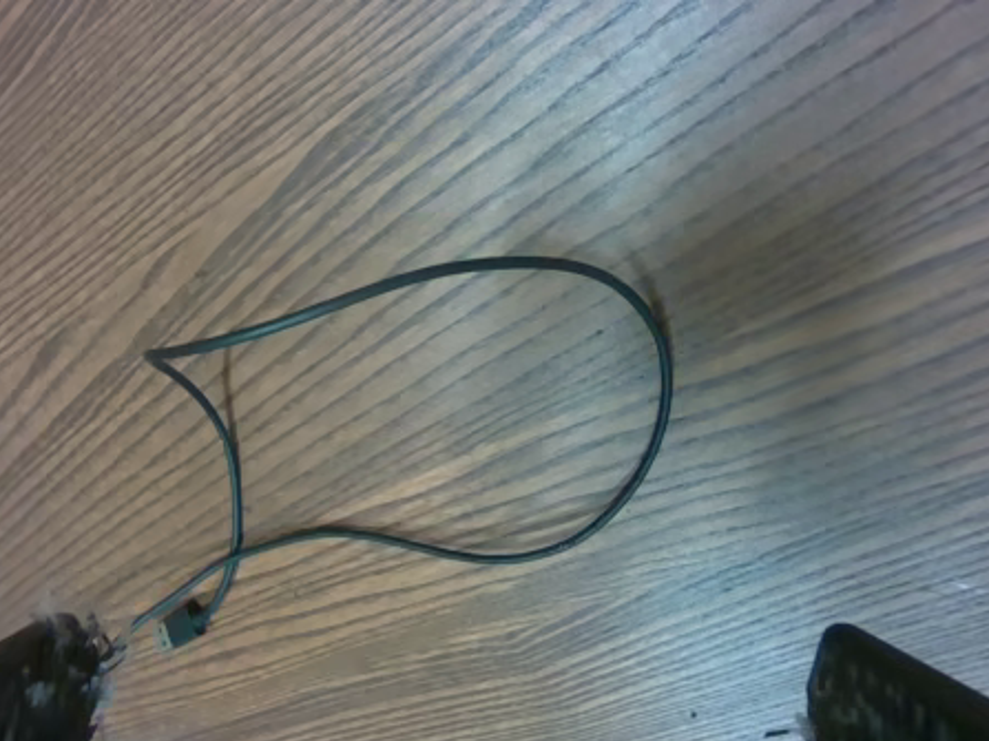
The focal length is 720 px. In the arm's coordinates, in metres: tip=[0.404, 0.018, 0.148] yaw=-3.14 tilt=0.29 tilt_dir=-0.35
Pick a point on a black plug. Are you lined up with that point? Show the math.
Black plug: pixel (184, 627)
Going straight down, the gripper lands at: (593, 354)
Gap right in the image ≈ -0.176 m
Gap up in the image ≈ -0.145 m
Image right, in the arm's axes = (cos(yaw), sin(yaw)) = (cos(-3.14), sin(-3.14)) = (-1.000, -0.002)
Image up, in the arm's axes = (-sin(yaw), cos(yaw)) = (0.002, -1.000)
Move = gap right * image right + gap up * image up = -0.176 * (-1.000, -0.002) + (-0.145) * (0.002, -1.000) = (0.176, 0.145) m
Target = tip + move = (0.404, 0.018) + (0.176, 0.145) = (0.580, 0.163) m
Length of the move = sqrt(0.176^2 + 0.145^2) = 0.228 m
Lined up (within 0.02 m)? 0.228 >= 0.02, so no
